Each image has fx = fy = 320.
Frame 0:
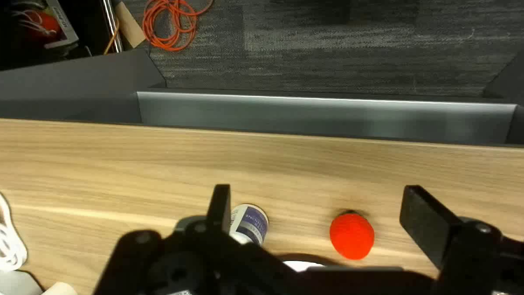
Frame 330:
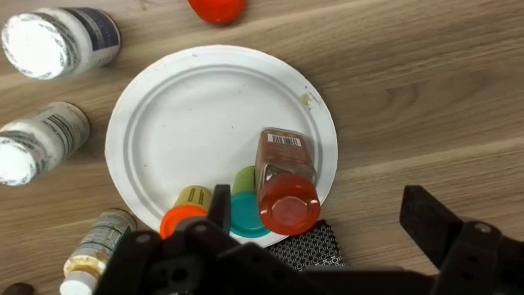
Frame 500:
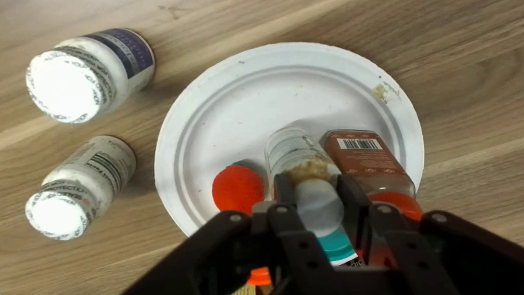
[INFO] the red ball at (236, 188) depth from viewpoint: 0.249 m
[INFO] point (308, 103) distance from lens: 0.254 m
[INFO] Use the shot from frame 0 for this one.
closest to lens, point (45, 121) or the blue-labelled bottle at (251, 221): The blue-labelled bottle at (251, 221)
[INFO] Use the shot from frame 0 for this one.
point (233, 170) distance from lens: 0.352 m
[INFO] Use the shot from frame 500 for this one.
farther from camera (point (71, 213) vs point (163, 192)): Point (163, 192)
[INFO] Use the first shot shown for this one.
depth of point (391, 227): 0.337 m
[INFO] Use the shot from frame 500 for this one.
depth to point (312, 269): 0.087 m
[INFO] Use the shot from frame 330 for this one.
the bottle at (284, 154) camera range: 0.256 m
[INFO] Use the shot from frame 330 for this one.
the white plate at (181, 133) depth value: 0.311 m
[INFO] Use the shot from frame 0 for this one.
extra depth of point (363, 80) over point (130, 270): 1.230 m
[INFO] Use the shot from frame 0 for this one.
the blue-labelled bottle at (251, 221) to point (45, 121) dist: 0.278 m
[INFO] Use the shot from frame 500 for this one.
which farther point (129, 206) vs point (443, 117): Point (129, 206)
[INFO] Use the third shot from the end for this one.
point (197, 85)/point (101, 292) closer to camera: Point (101, 292)
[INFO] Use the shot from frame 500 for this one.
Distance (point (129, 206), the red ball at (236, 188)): 0.123 m
